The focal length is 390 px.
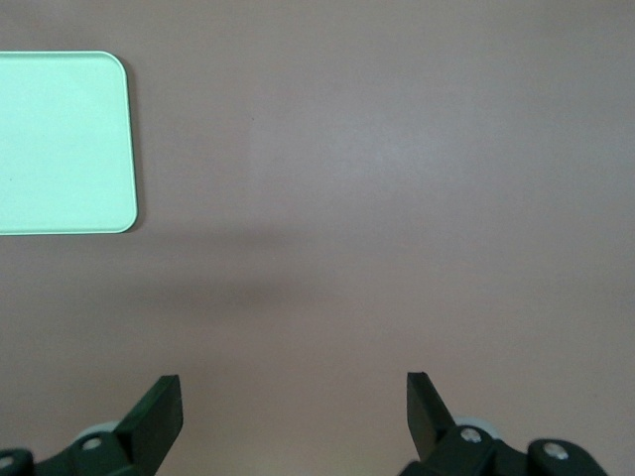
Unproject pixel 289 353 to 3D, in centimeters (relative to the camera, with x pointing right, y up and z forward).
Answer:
(-5.1, -18.8, 63.4)

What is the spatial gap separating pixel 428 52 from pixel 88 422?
814mm

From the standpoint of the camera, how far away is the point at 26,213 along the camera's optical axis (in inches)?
23.30

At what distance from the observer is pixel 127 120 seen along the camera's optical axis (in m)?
0.57

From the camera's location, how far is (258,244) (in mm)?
606

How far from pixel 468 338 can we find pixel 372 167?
324mm

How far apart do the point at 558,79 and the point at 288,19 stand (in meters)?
0.41

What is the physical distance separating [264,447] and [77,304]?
15.46 inches

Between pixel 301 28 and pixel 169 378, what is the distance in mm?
550

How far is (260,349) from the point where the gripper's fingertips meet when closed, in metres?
0.49

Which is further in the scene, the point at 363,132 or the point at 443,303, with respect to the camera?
the point at 443,303

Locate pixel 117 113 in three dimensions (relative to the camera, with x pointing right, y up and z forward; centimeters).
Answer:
(-30.3, 18.9, 57.1)

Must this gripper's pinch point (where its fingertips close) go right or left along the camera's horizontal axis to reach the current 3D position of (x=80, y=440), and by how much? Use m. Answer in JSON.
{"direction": "left", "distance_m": 0.054}

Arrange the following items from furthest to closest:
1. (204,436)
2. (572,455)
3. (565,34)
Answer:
(204,436)
(565,34)
(572,455)

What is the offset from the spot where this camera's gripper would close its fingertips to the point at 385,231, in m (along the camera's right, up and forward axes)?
(0.114, 0.072, 0.441)

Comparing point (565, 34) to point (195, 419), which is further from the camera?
point (195, 419)

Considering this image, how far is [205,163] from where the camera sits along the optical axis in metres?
0.59

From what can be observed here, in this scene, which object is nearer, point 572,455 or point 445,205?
point 572,455

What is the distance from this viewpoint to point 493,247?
0.61 m

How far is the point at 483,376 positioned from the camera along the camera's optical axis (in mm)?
643

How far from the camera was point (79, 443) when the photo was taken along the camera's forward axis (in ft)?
0.33

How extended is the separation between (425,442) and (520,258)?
1.860 ft

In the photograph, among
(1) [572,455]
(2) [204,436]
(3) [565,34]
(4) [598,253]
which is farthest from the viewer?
(2) [204,436]

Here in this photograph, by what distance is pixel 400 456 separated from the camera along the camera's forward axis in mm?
664

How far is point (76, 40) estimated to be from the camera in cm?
55.7

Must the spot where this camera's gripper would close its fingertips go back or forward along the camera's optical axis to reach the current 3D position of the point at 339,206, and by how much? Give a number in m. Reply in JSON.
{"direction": "forward", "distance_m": 0.434}

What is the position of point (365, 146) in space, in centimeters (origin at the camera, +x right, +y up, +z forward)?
(6.9, 14.2, 58.5)
